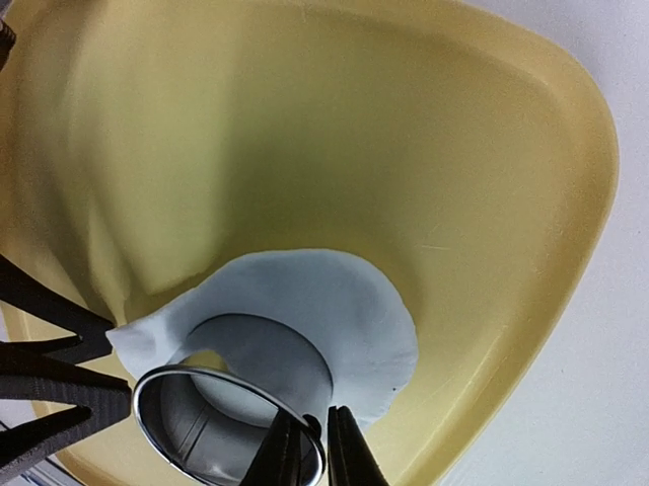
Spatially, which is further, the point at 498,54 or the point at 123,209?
the point at 123,209

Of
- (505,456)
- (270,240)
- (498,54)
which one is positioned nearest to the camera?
(498,54)

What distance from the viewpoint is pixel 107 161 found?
10.2cm

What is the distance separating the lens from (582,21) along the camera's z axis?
0.068 meters

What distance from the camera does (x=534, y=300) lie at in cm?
9.3

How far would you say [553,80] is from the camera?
7.4 cm

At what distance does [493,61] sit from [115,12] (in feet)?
0.384

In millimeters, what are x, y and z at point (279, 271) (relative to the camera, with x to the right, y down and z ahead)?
(-11, 8, 98)

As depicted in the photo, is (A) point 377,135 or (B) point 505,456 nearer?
(A) point 377,135

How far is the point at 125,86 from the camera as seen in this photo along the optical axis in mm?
93

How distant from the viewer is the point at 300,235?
101mm

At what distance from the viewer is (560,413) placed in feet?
0.366

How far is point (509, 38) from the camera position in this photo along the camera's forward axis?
73 mm

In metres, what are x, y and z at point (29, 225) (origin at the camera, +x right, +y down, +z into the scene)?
(-0.127, -0.008, 0.118)

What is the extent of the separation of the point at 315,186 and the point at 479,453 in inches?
5.22

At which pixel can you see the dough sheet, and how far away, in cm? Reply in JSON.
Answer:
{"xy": [334, 304], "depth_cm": 9.8}

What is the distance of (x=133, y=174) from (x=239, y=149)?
0.039 meters

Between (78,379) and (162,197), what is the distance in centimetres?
6.3

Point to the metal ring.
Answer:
[243, 365]

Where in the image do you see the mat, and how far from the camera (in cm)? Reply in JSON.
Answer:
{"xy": [304, 151], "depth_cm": 9.2}
